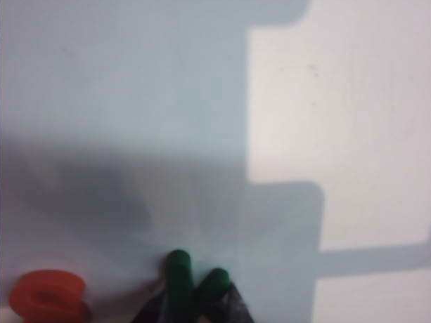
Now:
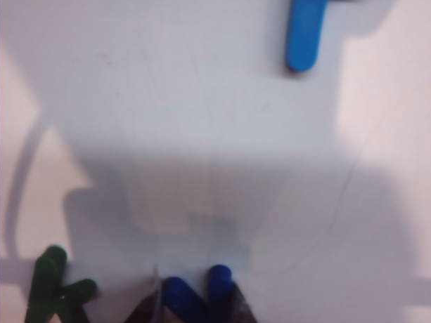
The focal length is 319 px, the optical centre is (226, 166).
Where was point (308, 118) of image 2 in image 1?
out of view
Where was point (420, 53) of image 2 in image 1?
out of view
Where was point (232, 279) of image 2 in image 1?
moved
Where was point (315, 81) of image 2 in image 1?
out of view
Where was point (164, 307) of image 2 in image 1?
on the gripper
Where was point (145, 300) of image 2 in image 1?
on the gripper
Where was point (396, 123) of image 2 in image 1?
out of view
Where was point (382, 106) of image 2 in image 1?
out of view
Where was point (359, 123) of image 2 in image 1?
out of view
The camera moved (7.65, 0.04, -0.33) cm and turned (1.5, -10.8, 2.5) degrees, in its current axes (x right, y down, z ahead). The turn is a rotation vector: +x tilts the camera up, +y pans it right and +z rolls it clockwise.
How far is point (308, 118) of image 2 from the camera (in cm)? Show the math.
In image 1: out of view, so can't triangulate
Estimated depth ≈ 7.3 cm
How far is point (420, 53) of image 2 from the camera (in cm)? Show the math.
In image 1: out of view, so can't triangulate
Estimated depth ≈ 6.8 cm
